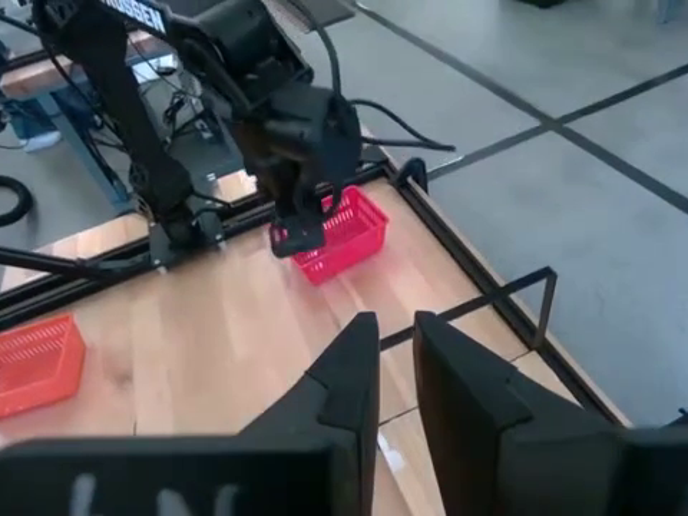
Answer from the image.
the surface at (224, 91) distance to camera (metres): 0.4
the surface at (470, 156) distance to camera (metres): 2.1
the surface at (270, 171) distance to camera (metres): 0.5
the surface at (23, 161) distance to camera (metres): 2.7
